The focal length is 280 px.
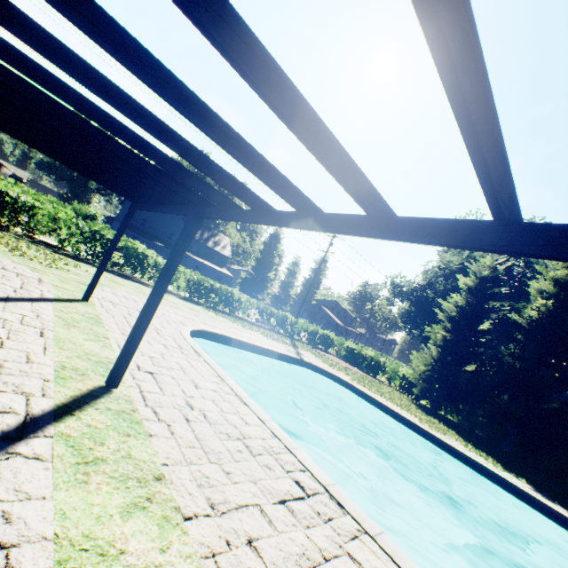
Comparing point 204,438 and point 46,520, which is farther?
point 204,438

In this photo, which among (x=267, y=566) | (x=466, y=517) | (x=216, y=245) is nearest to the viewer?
(x=267, y=566)

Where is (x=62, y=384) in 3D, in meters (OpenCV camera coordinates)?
(-2.94, 1.34, 3.77)

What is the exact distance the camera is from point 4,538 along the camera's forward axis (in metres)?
1.88

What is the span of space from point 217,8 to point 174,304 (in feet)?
46.3

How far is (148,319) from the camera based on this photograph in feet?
14.2

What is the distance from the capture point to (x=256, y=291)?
52938 mm

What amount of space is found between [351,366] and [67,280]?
2260 centimetres

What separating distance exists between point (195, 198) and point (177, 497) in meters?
3.81

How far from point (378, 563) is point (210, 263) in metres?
55.3

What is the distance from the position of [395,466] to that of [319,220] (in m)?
14.0

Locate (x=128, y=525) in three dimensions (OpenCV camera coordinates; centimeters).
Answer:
(-128, 199, 234)

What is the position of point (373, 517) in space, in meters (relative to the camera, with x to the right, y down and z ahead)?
(2.82, 7.40, 8.99)

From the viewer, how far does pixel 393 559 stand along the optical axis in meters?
3.35

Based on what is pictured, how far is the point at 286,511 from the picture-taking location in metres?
3.35

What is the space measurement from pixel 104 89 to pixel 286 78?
67.3 inches

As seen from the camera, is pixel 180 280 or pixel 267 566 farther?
pixel 180 280

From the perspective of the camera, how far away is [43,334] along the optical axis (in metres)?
4.88

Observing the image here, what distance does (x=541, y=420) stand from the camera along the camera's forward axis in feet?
48.2

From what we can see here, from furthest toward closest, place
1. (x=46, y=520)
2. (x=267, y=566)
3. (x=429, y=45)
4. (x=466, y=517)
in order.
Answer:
(x=466, y=517)
(x=267, y=566)
(x=46, y=520)
(x=429, y=45)

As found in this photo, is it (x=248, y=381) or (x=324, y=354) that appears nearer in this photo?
(x=248, y=381)

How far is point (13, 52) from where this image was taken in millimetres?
2414

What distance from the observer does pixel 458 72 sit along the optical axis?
0.88 m
